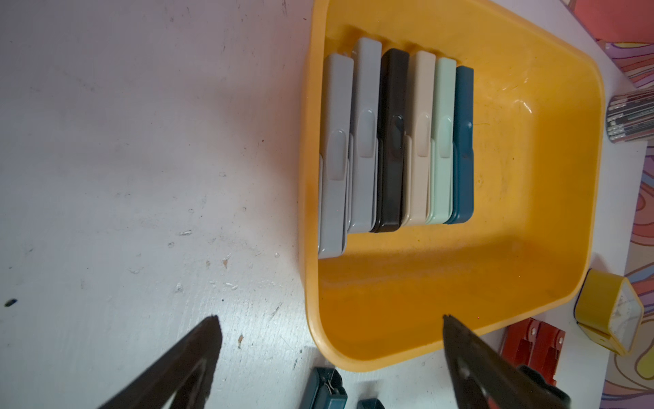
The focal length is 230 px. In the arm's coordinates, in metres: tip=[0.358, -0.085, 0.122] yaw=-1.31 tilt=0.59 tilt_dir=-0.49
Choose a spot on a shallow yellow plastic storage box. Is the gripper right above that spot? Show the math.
Shallow yellow plastic storage box: pixel (496, 269)
Going straight down, the gripper lands at: (274, 259)
Gap right in the image ≈ 0.276 m
Gap up in the image ≈ -0.041 m
Image right, in the arm's axes = (cos(yaw), sin(yaw)) = (cos(-1.31), sin(-1.31)) = (0.258, -0.966)
Image up, in the arm's axes = (-sin(yaw), cos(yaw)) = (0.966, 0.258)
Move = gap right × image right + gap up × image up = 0.276 × (0.258, -0.966) + (-0.041) × (0.966, 0.258) = (0.032, -0.277) m
New position = tip + move = (0.358, -0.085) + (0.032, -0.277) = (0.390, -0.362) m
Distance to move = √(0.032² + (-0.277)²) = 0.279 m
Lined up (within 0.02 m)? 0.279 ≥ 0.02, so no
